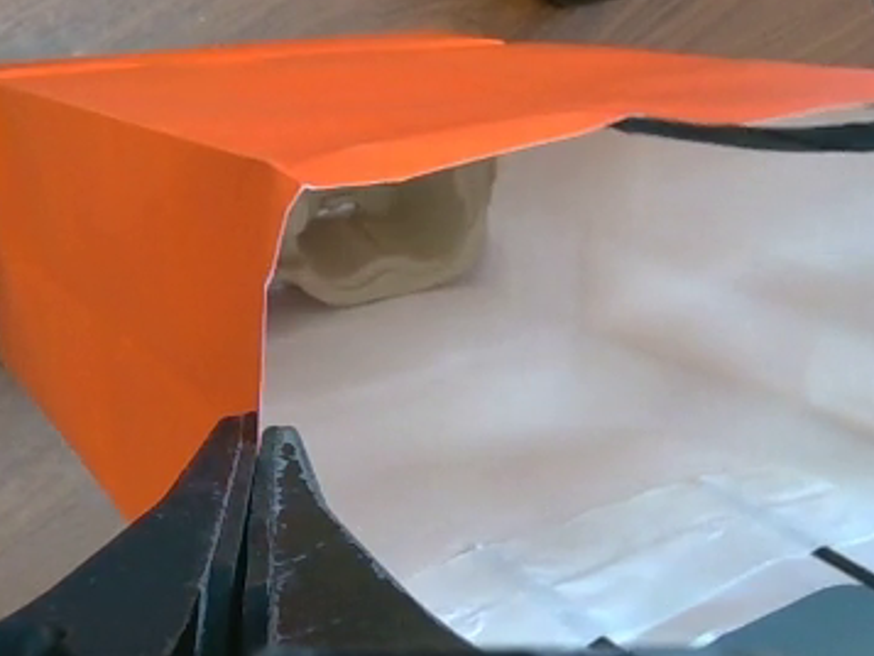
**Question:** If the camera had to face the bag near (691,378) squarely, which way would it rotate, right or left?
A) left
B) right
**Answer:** B) right

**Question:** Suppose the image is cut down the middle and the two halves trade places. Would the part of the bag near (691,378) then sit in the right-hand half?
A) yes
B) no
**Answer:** B) no

